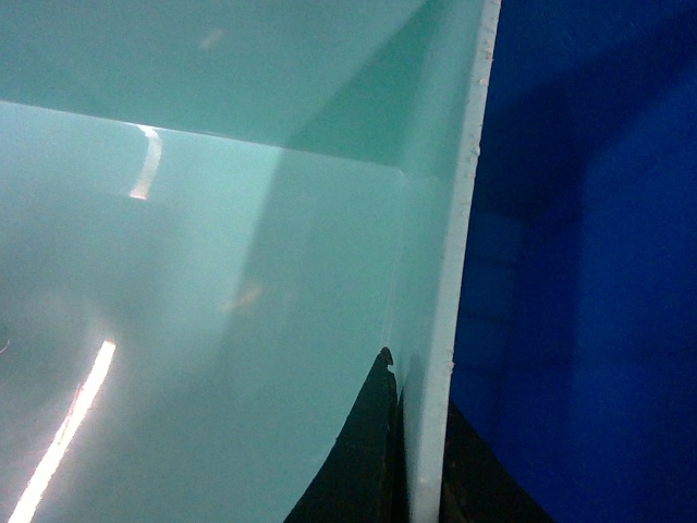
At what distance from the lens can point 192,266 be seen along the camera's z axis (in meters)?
0.18

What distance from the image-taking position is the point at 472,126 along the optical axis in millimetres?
77

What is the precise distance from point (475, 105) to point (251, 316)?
12.4cm

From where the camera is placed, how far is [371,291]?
184 mm

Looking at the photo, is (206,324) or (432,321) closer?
(432,321)

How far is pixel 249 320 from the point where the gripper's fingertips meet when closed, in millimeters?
88

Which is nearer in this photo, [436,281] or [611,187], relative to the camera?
[436,281]

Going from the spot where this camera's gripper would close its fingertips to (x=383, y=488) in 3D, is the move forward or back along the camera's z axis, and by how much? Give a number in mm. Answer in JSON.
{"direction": "back", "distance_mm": 37}

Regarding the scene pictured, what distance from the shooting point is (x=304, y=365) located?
0.17 meters

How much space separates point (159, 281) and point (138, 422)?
54 millimetres

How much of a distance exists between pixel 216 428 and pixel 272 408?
0.02 metres

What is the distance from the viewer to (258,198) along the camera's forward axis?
18.6 centimetres

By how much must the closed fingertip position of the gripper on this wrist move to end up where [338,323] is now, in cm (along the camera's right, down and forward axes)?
(-1.6, -0.2, 7.4)

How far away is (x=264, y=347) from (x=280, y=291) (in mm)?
23

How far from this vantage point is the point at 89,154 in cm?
19.6

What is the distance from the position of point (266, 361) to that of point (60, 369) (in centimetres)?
8.0

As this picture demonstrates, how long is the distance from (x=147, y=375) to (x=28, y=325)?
0.06 meters

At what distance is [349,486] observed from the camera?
0.208 feet

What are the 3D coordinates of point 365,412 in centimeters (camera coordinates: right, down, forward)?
(0.2, 2.5, 7.8)

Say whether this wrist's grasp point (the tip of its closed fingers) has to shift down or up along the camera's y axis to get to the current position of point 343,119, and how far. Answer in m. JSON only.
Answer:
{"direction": "up", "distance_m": 0.082}

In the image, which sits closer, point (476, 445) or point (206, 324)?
point (476, 445)

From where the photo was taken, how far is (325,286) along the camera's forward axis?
179mm

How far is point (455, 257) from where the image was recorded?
0.07 meters

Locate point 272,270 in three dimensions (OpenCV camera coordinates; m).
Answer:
(-0.034, 0.000, 0.179)

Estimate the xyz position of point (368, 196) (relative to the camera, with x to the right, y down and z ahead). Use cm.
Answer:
(0.6, -3.3, 19.2)
